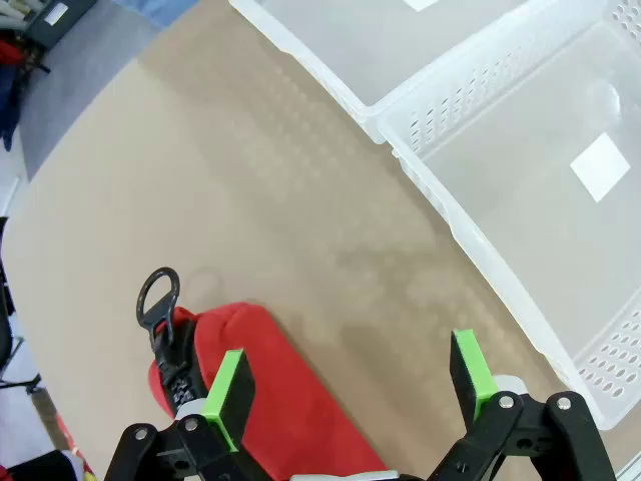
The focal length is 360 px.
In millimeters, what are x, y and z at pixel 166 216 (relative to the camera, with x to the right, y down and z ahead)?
(-131, -25, 285)

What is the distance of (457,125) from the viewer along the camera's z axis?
0.236 m

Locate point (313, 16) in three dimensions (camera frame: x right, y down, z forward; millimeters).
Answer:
(-8, -201, 274)

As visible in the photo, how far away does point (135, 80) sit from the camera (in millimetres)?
312

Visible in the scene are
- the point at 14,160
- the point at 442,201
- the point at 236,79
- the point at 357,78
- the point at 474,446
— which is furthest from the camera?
the point at 14,160

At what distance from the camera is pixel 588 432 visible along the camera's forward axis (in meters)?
0.071

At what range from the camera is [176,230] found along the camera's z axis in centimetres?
28.1

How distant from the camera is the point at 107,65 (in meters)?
1.554

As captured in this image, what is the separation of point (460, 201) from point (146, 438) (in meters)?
0.224

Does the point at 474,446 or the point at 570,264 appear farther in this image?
the point at 570,264

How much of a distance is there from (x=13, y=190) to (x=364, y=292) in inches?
94.11

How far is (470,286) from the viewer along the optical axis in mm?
231

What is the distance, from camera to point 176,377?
0.171 metres

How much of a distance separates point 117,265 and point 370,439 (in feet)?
0.842

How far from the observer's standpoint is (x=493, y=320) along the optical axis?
22.5 centimetres

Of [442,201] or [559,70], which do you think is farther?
[559,70]

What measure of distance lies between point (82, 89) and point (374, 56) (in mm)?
2042

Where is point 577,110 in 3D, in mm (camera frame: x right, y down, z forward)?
(199, -106, 221)

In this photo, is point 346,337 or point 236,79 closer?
point 346,337

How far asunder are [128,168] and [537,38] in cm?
35.7

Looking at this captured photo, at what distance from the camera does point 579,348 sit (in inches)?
8.05

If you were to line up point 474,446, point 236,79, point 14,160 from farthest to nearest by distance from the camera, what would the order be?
point 14,160 > point 236,79 > point 474,446

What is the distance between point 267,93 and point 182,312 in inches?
7.21
